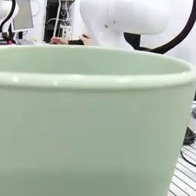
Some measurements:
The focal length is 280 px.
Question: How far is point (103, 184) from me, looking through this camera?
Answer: 6.5 centimeters

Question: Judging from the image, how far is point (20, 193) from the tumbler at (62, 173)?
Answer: 1.2 centimeters

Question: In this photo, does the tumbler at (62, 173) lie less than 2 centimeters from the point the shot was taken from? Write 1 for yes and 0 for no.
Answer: 0

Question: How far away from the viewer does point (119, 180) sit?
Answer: 6.6 centimeters

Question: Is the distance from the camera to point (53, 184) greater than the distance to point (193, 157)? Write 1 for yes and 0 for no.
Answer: 0

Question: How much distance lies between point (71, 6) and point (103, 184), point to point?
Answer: 494.8 centimeters

